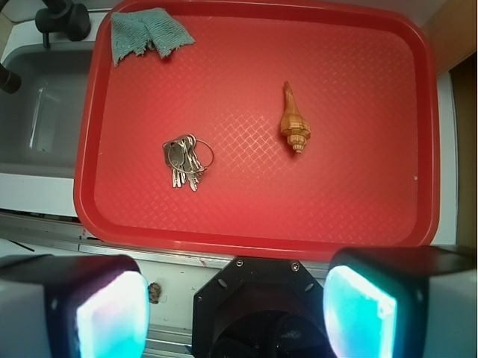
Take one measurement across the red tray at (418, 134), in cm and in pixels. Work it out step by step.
Actual span ≈ 42.2 cm
Edge pixels: (82, 117), (437, 137)
Span in the image = √((437 − 82)² + (137 − 117)²) = 356 px
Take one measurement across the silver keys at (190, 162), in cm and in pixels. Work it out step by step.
Actual span ≈ 6.0 cm
Edge pixels: (182, 136), (197, 186)
Span in the image = √((197 − 182)² + (186 − 136)²) = 52 px
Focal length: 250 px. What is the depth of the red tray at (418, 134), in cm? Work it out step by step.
Distance from the camera = focal length × actual span / span in the image = 250 × 42.2 / 356 = 29.6 cm
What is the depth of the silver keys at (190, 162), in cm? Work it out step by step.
Distance from the camera = focal length × actual span / span in the image = 250 × 6.0 / 52 = 28.8 cm
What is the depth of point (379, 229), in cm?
27.9
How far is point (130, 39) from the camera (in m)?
0.297
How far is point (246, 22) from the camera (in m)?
0.301
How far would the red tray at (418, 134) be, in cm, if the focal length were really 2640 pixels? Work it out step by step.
Distance from the camera = focal length × actual span / span in the image = 2640 × 42.2 / 356 = 312.9 cm
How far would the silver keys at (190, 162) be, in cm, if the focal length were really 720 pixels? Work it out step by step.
Distance from the camera = focal length × actual span / span in the image = 720 × 6.0 / 52 = 83.1 cm
